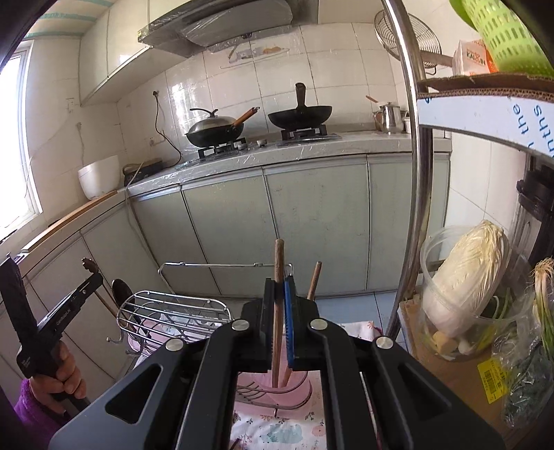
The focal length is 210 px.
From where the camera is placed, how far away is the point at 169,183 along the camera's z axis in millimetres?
864

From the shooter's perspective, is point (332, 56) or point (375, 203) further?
point (332, 56)

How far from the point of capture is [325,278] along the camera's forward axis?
98.2 cm

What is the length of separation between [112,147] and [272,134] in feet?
4.335

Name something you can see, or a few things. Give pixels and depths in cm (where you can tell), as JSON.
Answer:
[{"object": "wooden utensil", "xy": [279, 263]}, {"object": "cabbage tub", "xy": [464, 287]}, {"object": "floral cloth", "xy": [277, 429]}, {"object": "metal shelf post", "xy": [416, 173], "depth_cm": 28.2}, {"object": "rack", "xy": [173, 312]}]

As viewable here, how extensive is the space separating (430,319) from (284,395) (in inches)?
9.35

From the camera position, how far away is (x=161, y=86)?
1134 mm

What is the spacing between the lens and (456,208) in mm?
632

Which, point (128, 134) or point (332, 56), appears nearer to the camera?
point (332, 56)

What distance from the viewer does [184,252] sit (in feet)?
3.439

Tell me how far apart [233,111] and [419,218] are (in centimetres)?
126.3

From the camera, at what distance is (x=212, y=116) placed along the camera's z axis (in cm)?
99.1

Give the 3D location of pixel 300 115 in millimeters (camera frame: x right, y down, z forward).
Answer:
(93, -478, 812)

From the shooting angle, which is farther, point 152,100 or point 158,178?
point 152,100

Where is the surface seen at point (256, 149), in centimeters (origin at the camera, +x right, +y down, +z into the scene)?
(-8.5, -31.9, 81.7)

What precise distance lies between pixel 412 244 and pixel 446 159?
0.601 meters

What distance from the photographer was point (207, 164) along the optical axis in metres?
0.795

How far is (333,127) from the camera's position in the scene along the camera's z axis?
115.1 cm
